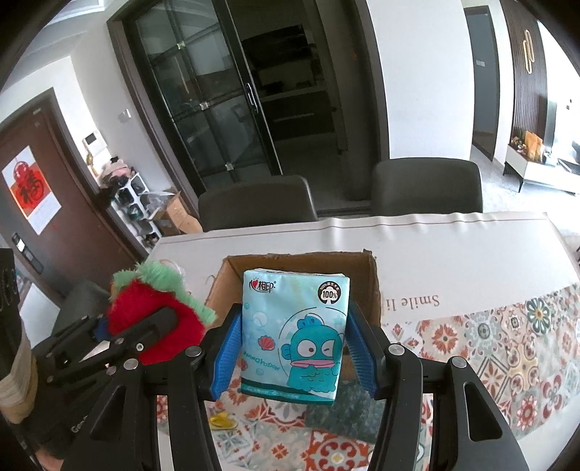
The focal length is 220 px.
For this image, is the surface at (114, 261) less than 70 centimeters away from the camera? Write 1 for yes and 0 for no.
0

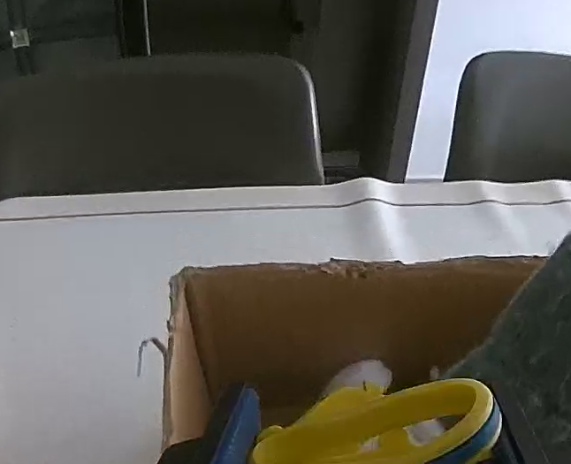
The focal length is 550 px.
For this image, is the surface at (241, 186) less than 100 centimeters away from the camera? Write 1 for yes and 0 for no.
1

